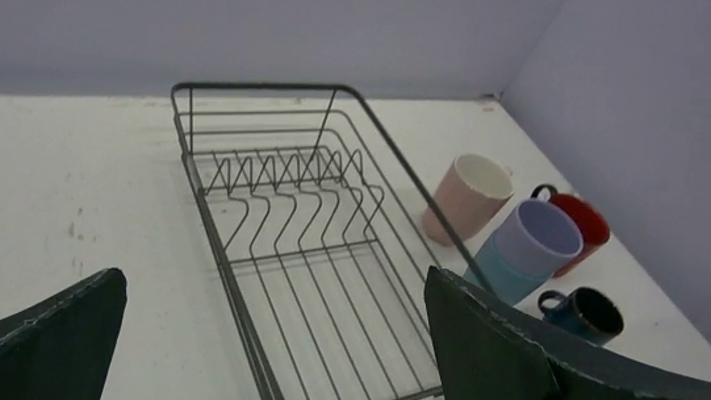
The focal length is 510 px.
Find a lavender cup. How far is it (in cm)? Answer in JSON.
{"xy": [548, 238], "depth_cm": 57.3}
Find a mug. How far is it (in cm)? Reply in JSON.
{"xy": [586, 315], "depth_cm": 59.4}
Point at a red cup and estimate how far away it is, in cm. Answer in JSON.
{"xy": [593, 225], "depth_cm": 70.4}
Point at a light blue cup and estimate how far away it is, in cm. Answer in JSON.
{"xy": [510, 286], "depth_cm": 56.6}
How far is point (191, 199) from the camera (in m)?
0.625
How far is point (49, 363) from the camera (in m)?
0.111
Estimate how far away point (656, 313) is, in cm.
73.2
